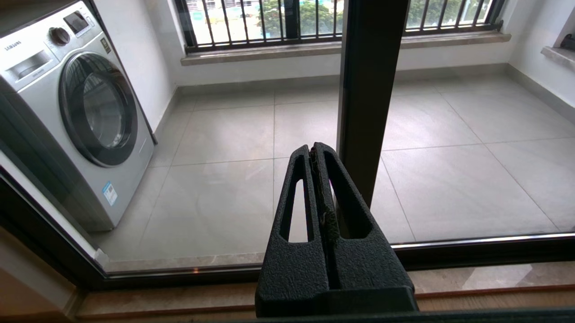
The track located at (449, 250) has a depth from the camera of 1.15 metres.
Comparing how far the point at (457, 235) and the point at (29, 60) are from the camera, the nearer is the point at (29, 60).
The point at (218, 94) sits 2.32 metres from the camera.
